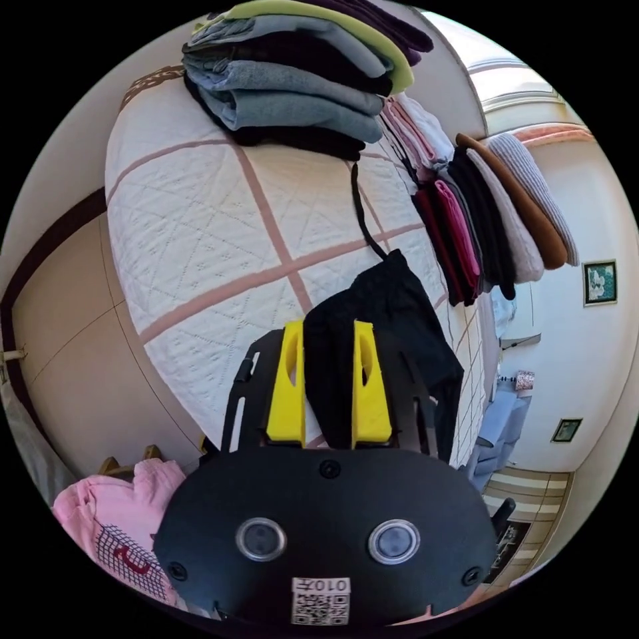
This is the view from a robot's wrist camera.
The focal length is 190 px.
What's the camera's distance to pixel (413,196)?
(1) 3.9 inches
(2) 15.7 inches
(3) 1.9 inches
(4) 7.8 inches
2
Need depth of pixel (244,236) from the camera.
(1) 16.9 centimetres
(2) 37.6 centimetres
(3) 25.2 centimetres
1
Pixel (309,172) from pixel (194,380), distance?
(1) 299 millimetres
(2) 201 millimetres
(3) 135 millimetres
1
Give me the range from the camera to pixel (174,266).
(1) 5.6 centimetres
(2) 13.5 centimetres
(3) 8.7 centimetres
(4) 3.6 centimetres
2
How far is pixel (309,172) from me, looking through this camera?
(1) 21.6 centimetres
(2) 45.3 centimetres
1
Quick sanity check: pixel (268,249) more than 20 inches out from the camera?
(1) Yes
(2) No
2
